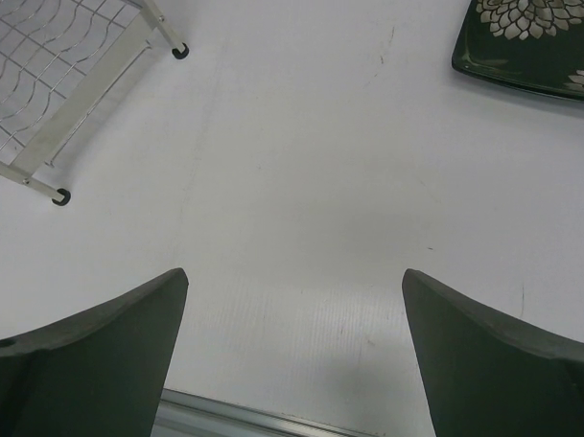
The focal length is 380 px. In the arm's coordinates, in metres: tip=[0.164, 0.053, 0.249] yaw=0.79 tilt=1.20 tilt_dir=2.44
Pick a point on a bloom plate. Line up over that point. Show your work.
Bloom plate: at (533, 38)
Where the gripper would land: (342, 325)
Gap right in the picture ≈ 0.220 m
Gap up in the picture ≈ 0.295 m
Picture right, in the arm's axes = (cos(yaw), sin(yaw)) = (cos(0.79), sin(0.79)) = (0.704, 0.710)
Picture up, in the arm's axes = (-sin(yaw), cos(yaw)) = (-0.710, 0.704)
Move = gap right × picture right + gap up × picture up = 0.220 × (0.704, 0.710) + 0.295 × (-0.710, 0.704) = (-0.055, 0.364) m
New position = tip + move = (0.164, 0.053) + (-0.055, 0.364) = (0.109, 0.417) m
Length of the move = √((-0.055)² + 0.364²) = 0.368 m
Already lined up (within 0.02 m)? 0.368 ≥ 0.02, so no
